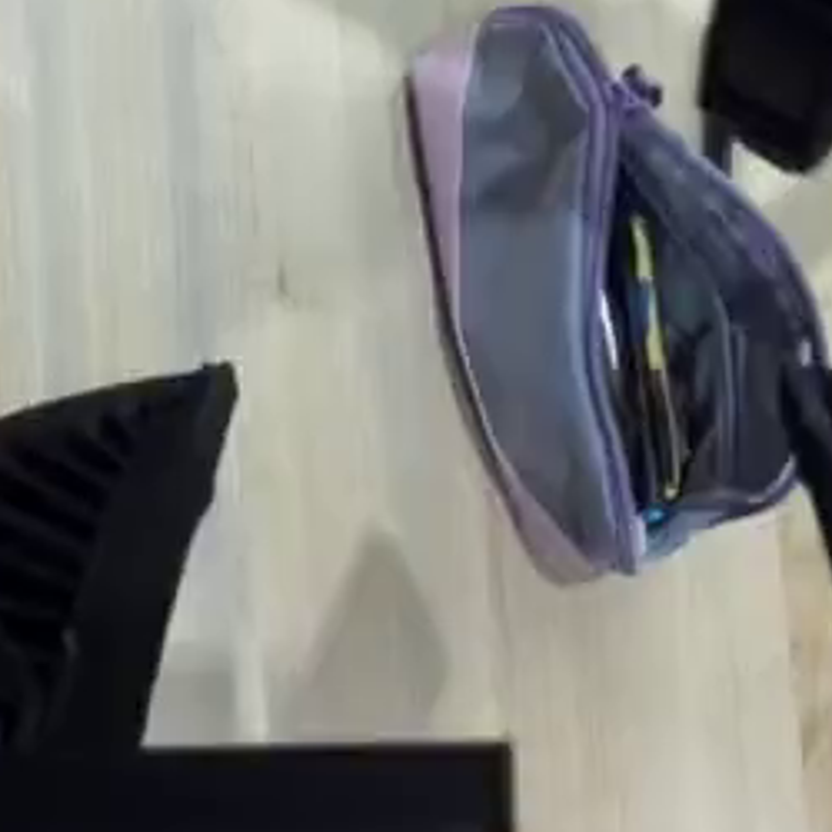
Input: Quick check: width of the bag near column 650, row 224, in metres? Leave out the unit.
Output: 0.127
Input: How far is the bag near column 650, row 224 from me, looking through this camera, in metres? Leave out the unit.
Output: 0.466
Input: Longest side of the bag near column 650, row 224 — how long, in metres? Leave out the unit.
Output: 0.214
